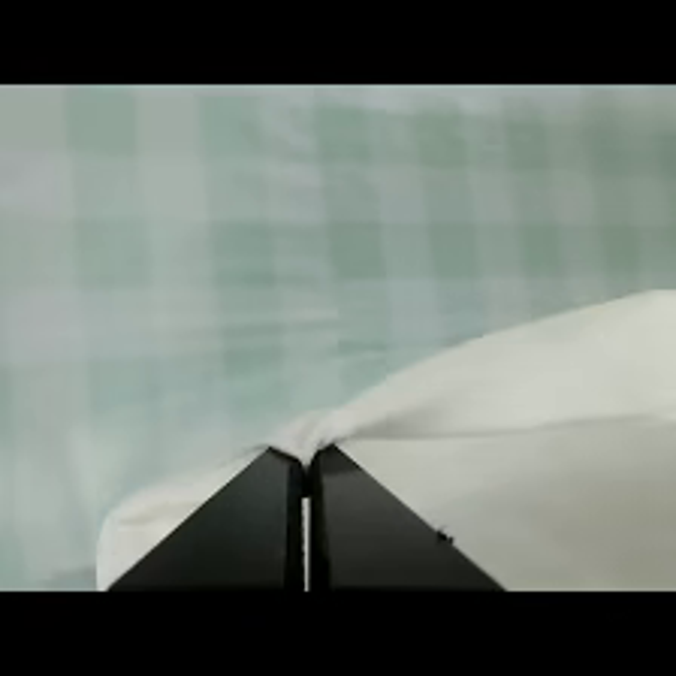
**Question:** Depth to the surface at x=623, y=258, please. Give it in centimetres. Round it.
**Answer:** ~57 cm

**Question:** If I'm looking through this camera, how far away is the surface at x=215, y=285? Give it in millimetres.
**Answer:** ~437 mm

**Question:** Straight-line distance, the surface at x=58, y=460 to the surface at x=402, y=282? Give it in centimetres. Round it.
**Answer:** ~24 cm

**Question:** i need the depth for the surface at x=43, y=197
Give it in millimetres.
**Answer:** ~403 mm

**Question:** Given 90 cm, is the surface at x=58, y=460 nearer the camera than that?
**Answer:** yes

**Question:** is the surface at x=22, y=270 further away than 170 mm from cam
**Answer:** yes

